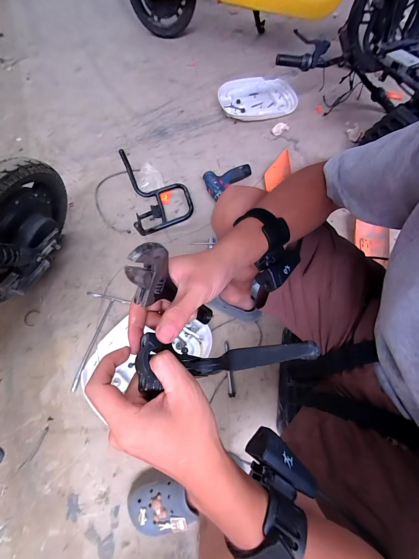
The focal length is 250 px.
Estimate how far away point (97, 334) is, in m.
0.724
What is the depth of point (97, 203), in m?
0.957
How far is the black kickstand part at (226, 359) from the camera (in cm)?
22.4
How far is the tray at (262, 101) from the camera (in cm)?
120.5
